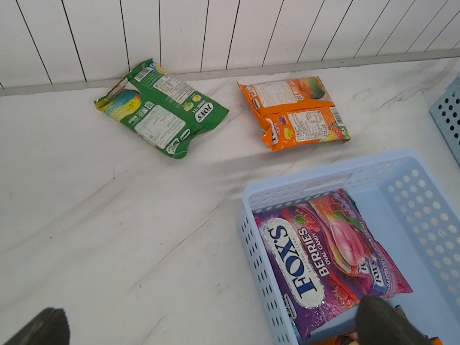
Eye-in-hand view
**How about the green candy bag at (153, 103), does it exceed 0.08 m across? Answer yes or no.**
yes

**For this image, determine the depth of the green candy bag at (153, 103).**
approximately 0.460 m

**Work out how far the orange candy bag at (294, 108) is from the green candy bag at (153, 103).**
approximately 0.227 m

